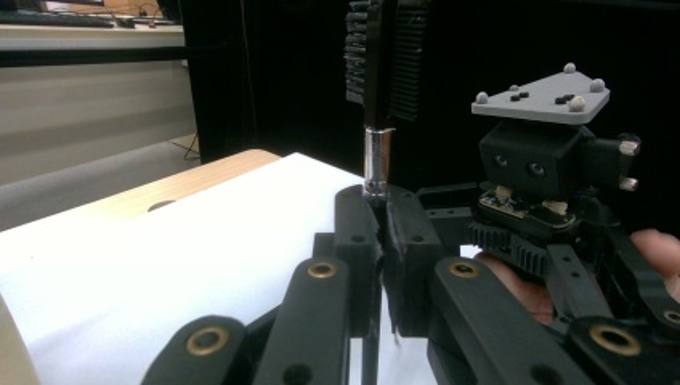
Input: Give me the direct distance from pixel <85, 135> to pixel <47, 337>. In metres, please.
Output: 1.37 meters
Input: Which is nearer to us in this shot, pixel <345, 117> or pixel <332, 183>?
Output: pixel <332, 183>
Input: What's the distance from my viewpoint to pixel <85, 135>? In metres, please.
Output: 1.34 meters
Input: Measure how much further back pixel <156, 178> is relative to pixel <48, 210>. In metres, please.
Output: 0.39 meters
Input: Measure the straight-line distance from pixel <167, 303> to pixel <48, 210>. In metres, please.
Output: 1.50 meters
